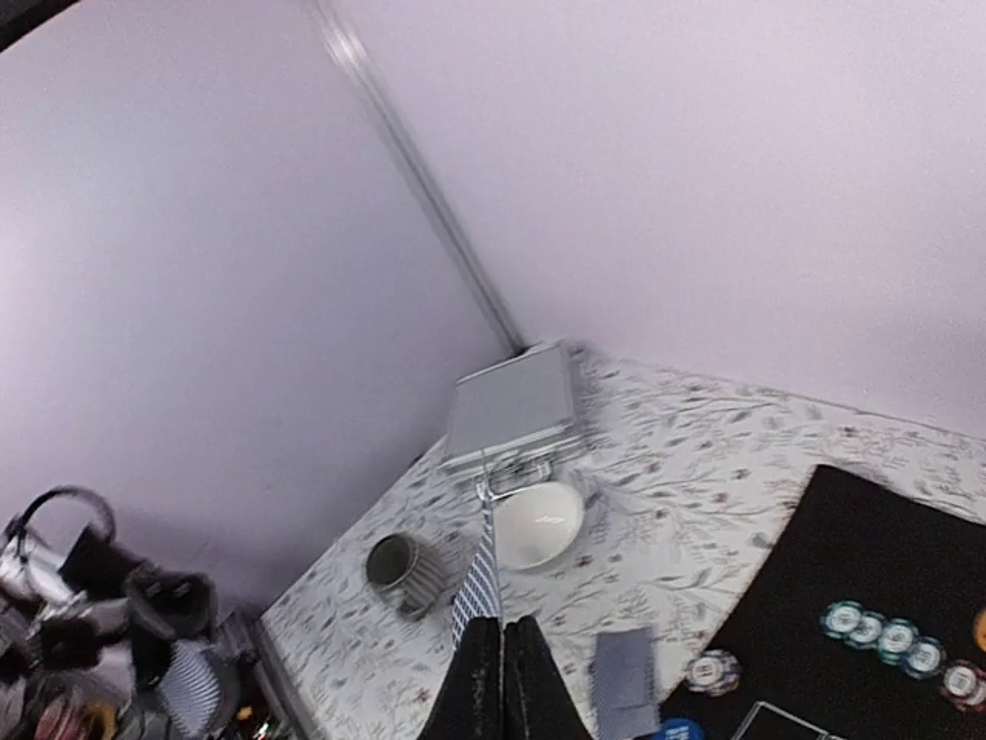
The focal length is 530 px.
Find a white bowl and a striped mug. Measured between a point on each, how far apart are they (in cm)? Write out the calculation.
White bowl: pixel (539, 524), depth ~ 61.8 cm
Striped mug: pixel (404, 569), depth ~ 63.9 cm
Offset across the image ~ 18.5 cm
Depth offset = 63.9 - 61.8 = 2.1 cm
Straight-line distance = sqrt(offset across the image**2 + depth offset**2) = sqrt(18.5**2 + 2.1**2) = 18.6 cm
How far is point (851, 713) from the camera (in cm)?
30.8
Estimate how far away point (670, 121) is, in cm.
50.5
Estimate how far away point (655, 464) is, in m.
0.644
